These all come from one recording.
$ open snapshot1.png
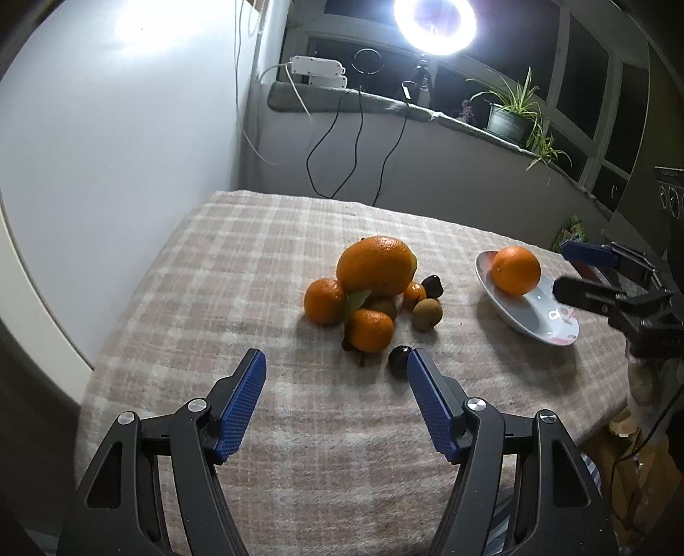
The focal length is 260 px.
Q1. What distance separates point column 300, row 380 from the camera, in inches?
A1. 7.1

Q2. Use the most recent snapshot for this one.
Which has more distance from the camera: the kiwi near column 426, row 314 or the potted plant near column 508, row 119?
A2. potted plant

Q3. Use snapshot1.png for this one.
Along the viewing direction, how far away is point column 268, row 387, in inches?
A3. 6.8

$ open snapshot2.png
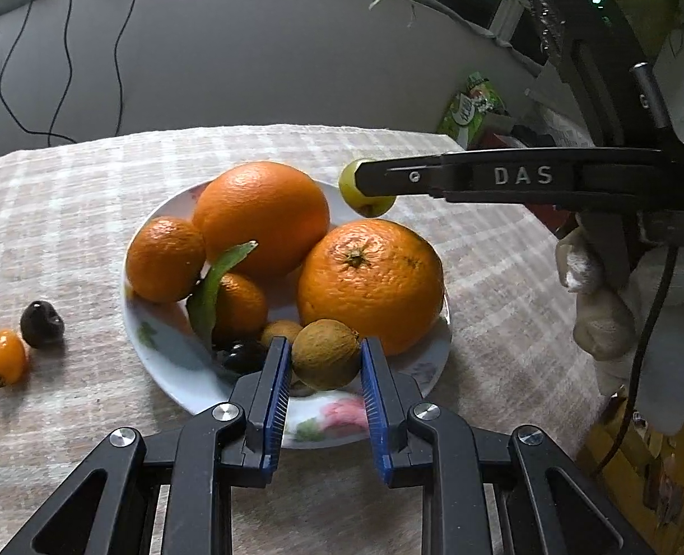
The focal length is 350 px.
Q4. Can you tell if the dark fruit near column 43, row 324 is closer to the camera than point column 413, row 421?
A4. No.

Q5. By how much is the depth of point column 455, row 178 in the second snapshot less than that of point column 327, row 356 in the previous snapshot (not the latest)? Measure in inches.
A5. 3.5

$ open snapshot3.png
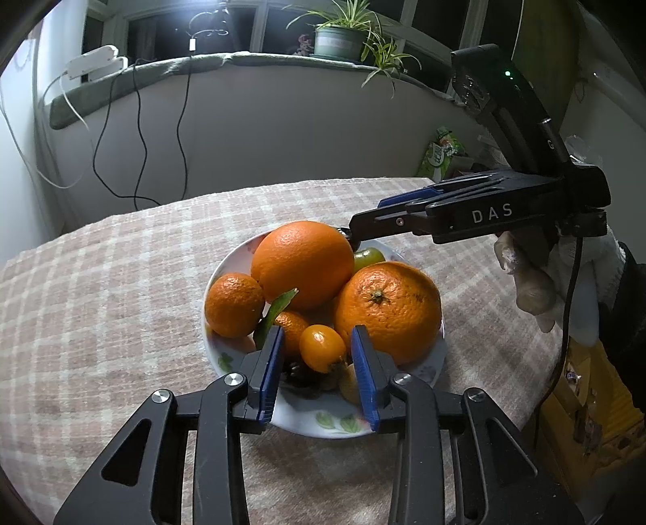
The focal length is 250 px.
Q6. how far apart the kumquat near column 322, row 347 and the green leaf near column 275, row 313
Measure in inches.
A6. 1.4

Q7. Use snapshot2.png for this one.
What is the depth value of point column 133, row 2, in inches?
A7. 12.3

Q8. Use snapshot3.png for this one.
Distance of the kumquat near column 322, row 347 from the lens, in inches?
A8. 4.9

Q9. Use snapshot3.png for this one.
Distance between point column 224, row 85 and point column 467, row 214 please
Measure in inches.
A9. 21.1

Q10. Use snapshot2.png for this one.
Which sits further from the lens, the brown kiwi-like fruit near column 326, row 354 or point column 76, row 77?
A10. point column 76, row 77

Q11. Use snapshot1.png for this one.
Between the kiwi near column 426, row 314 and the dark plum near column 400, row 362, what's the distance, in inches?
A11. 2.3

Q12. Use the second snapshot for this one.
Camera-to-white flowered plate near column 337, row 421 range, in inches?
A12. 5.3

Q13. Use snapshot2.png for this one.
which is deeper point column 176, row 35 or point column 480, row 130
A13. point column 480, row 130

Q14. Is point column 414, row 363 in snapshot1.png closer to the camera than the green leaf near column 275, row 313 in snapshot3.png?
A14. Yes.

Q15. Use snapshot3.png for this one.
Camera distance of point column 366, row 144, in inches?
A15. 26.7

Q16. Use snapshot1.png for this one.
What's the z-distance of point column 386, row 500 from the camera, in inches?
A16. 4.8

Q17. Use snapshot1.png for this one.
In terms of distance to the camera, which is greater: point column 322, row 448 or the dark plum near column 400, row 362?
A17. dark plum near column 400, row 362

